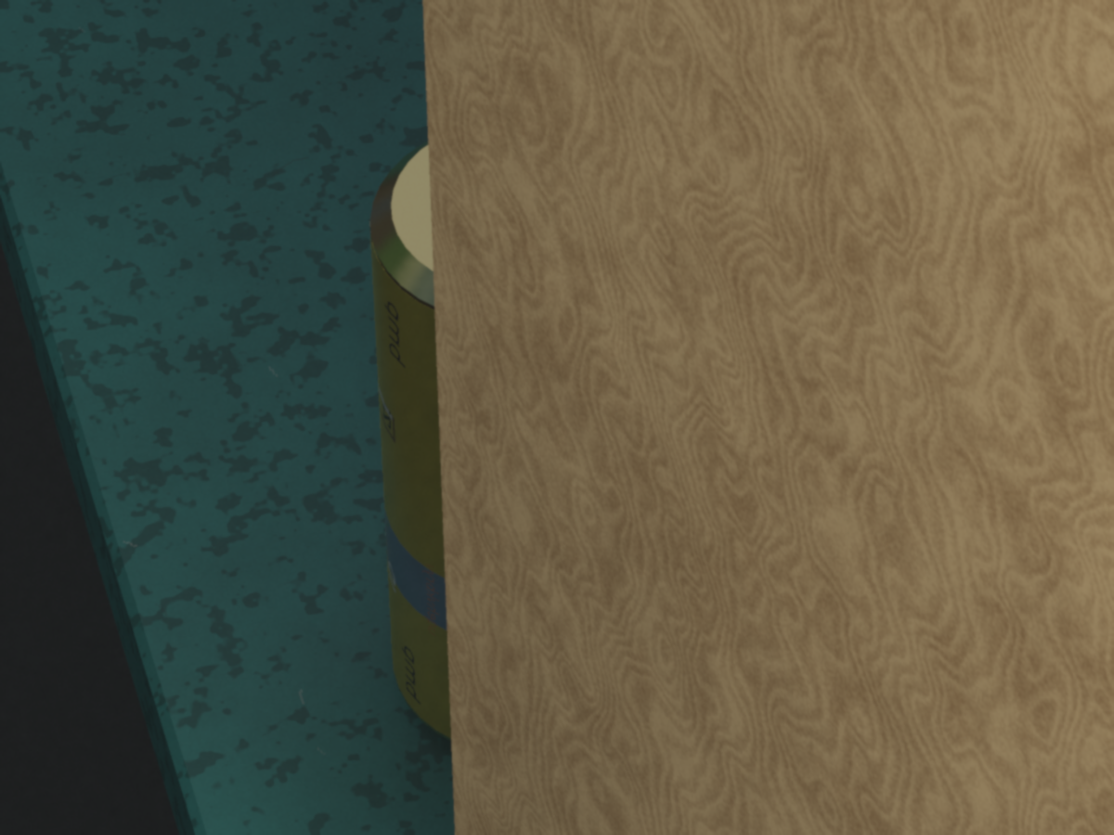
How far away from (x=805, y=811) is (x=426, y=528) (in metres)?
0.294

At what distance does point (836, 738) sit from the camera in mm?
630

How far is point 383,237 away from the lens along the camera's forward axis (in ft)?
2.949

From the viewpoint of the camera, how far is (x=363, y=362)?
105.9 centimetres

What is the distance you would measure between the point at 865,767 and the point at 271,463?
16.84 inches

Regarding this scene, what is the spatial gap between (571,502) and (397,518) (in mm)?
257

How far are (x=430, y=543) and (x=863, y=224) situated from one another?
0.387 metres

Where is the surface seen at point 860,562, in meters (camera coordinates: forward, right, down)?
(0.600, 0.037, 0.018)

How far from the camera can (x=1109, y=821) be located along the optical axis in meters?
0.560

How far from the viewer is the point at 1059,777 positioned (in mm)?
568

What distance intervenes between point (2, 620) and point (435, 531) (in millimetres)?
1092

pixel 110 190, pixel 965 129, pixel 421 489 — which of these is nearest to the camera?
pixel 965 129

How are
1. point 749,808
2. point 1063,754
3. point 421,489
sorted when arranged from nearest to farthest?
point 1063,754 < point 749,808 < point 421,489

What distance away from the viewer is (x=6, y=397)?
6.863 feet

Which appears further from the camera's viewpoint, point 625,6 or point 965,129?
point 625,6

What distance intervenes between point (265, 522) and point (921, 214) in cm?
49.5

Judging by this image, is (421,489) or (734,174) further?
(421,489)

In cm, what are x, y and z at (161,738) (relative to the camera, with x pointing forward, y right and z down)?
(100.1, -8.1, 6.6)

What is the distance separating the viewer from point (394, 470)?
93.8 cm

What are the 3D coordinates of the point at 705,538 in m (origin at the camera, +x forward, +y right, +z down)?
(0.647, 0.020, 0.016)

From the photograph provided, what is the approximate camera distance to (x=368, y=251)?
1.081 m

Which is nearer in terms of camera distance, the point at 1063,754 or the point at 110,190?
the point at 1063,754

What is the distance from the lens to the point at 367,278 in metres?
1.076
